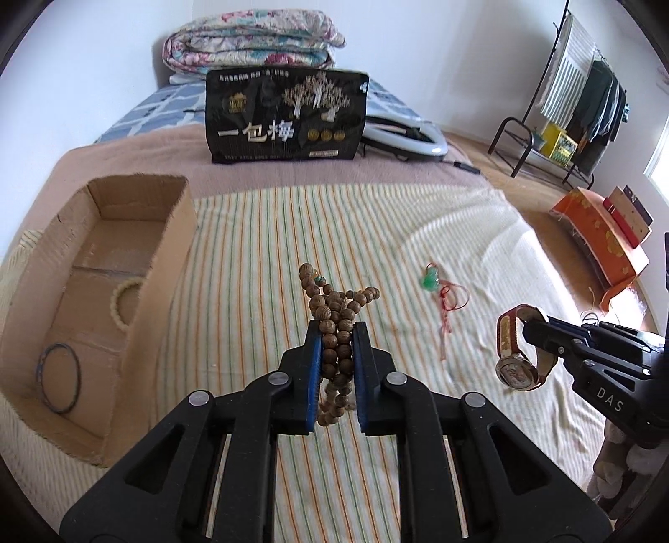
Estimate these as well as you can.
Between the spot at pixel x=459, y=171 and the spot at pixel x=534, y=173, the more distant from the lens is the spot at pixel x=534, y=173.
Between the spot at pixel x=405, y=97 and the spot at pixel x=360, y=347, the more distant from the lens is the spot at pixel x=405, y=97.
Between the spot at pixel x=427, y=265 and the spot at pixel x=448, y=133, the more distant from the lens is the spot at pixel x=448, y=133.
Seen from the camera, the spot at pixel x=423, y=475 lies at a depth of 4 cm.
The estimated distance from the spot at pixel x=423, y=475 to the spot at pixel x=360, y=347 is 6 cm.
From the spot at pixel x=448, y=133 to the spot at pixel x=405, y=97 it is 47 cm.
